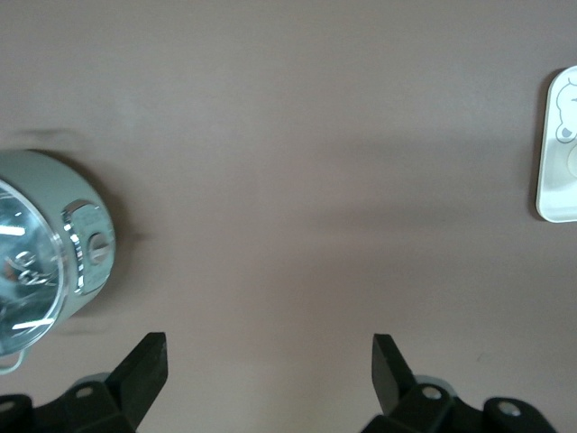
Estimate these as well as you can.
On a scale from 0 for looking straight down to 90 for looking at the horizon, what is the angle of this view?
~13 degrees
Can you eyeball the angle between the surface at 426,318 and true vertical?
~90 degrees
